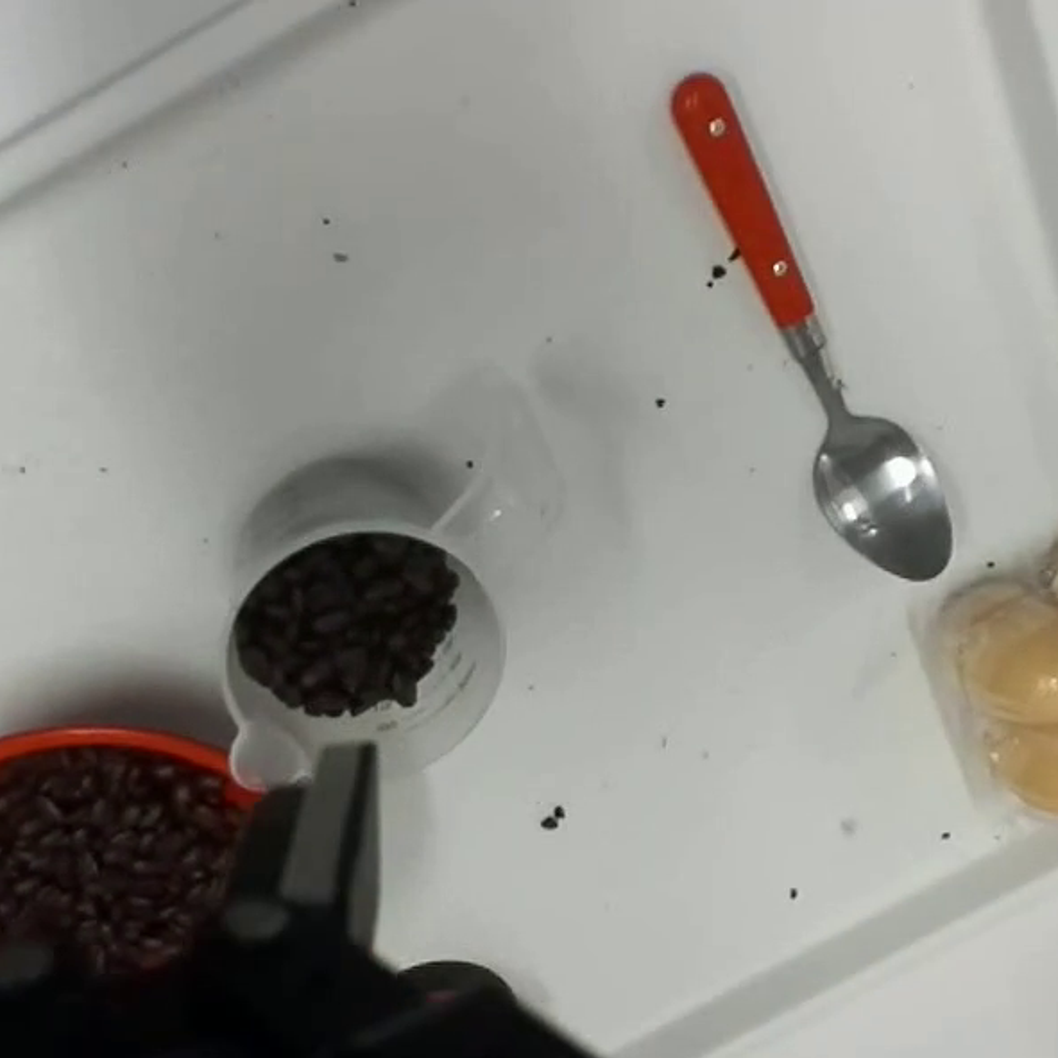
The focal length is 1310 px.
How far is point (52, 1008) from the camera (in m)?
0.10
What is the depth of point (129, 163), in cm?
39.4
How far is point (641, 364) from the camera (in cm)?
45.0
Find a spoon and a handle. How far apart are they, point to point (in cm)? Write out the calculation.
Spoon: at (878, 486), depth ≈ 47.3 cm
Handle: at (709, 127), depth ≈ 41.0 cm
Difference across the image ≈ 12.6 cm
Depth difference = 47.3 − 41.0 = 6.3 cm
Straight-line distance = √(difference across the image² + depth difference²) = √(12.6² + 6.3²) = 14.1 cm
